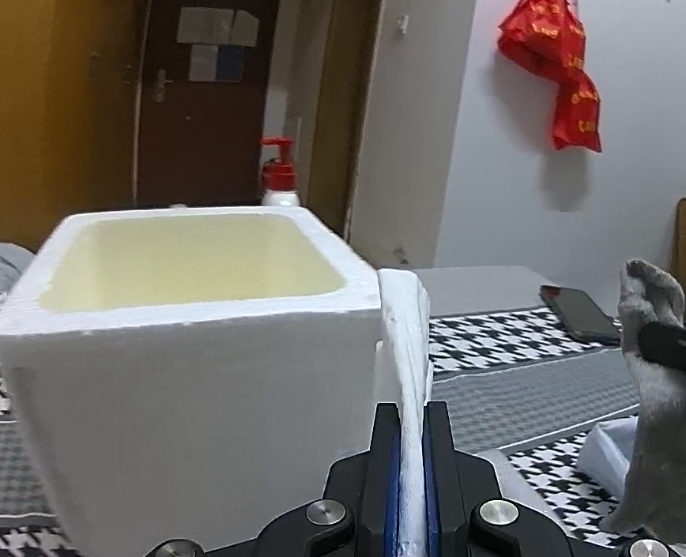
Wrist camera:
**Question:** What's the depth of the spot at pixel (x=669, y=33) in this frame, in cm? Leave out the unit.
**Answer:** 158.9

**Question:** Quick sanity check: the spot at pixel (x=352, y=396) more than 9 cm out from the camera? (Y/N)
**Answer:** Y

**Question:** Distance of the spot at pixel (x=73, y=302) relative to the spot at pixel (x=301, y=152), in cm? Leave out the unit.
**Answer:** 319.5

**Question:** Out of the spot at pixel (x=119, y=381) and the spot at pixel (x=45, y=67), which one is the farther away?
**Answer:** spot at pixel (x=45, y=67)

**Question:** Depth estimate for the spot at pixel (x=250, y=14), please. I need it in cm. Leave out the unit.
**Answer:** 346.2

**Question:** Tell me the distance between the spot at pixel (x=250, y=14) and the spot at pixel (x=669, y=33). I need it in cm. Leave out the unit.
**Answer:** 305.3

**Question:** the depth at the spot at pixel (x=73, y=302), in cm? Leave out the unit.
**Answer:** 24.1

